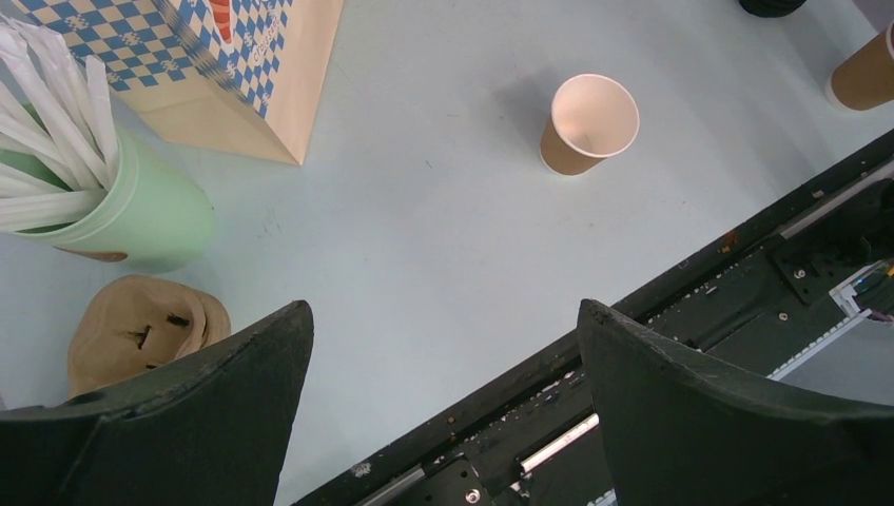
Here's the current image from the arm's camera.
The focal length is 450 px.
With the pale green cup near 147,229 as the fixed target, is the checkered paper bag near 215,62 moved down or up in the image?

Down.

In this photo, with respect to the pale green cup near 147,229, does the paper cup near 590,131 appear left or right?

Right.

So in this frame, is the checkered paper bag near 215,62 off to the left or the right of the gripper?

Left.

Relative to the photo, should the paper cup near 590,131 be pushed down or up so it arrives at the pale green cup near 147,229?

Down.

If the gripper picked up the paper cup near 590,131, would it bring it closer to the camera or farther from the camera to place it at the checkered paper bag near 215,62?

Closer.

